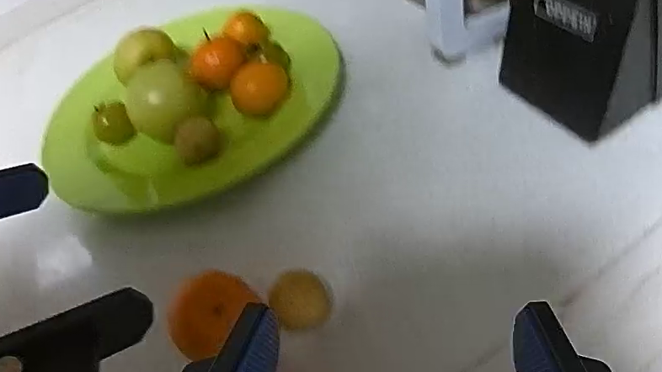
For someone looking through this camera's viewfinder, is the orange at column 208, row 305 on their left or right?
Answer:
Left
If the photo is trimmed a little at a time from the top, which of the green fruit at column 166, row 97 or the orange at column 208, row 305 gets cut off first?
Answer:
The green fruit
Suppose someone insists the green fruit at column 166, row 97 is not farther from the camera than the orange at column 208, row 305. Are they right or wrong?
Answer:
Wrong
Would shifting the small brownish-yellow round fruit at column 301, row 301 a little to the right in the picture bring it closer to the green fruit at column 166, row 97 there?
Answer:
No
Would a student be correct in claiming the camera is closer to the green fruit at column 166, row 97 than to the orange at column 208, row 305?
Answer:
No
